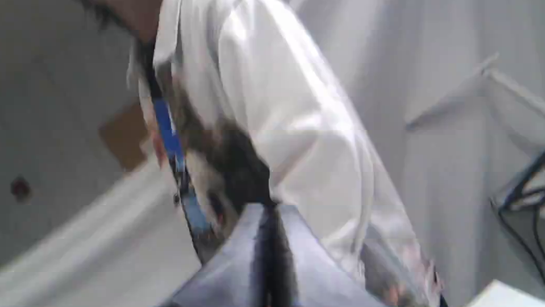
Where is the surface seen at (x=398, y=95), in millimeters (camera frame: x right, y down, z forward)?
(287, -132, 1083)

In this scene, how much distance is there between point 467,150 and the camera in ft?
3.564

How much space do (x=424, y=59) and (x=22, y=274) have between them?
94.7cm

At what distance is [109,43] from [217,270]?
2828 mm

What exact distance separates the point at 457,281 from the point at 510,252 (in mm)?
132

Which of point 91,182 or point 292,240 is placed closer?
point 292,240

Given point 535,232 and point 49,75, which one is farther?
point 49,75

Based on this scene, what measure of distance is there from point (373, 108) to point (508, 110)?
328 mm

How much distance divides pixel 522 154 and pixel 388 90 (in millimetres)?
343

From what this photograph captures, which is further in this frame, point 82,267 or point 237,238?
point 82,267

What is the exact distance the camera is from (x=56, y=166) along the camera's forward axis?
2.650 meters

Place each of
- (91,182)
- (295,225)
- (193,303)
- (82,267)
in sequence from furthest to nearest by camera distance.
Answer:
(91,182)
(82,267)
(295,225)
(193,303)

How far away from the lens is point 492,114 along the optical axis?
3.635 feet

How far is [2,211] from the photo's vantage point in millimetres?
2651

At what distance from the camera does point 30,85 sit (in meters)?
2.685

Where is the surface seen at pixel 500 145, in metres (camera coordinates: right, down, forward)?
(0.526, -0.018, 1.105)

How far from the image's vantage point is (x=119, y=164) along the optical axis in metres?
2.624

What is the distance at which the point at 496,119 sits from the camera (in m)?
1.108

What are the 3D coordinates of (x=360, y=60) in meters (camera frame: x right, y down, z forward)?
(0.190, -0.201, 1.015)

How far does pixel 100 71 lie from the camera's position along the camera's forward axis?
2.671 metres

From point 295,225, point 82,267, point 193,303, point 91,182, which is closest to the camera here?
point 193,303

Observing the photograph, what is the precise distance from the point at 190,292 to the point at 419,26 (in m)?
1.143

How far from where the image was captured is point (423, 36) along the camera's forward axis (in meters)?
1.114
